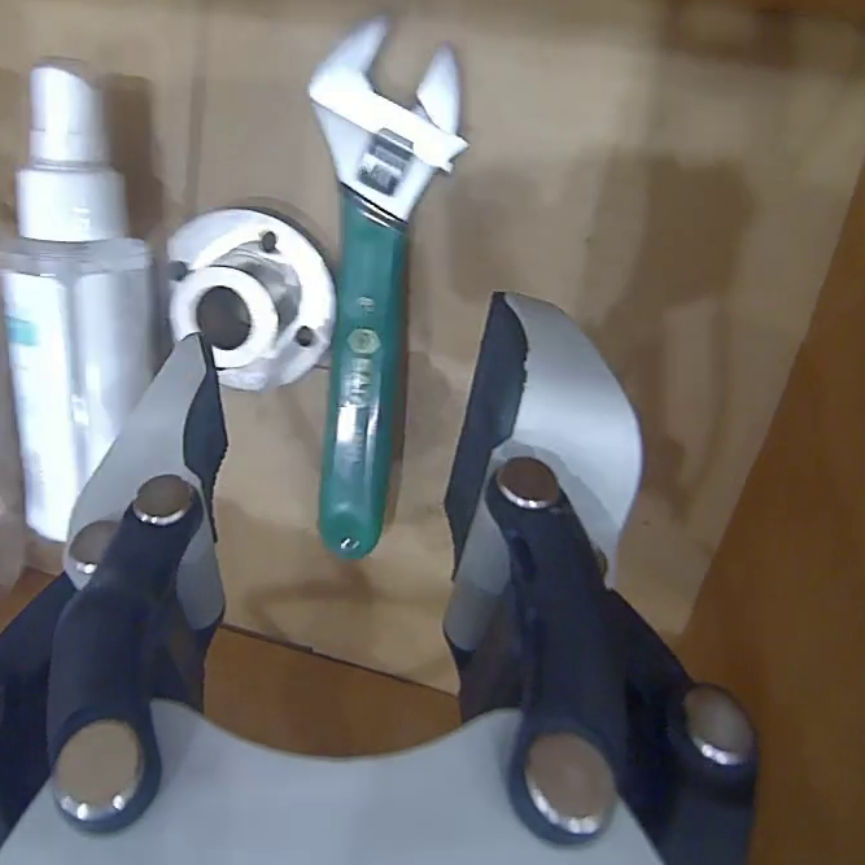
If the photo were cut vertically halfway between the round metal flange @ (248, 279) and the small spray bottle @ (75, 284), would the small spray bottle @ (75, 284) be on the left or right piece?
Left.

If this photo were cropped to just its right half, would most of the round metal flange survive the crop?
No.

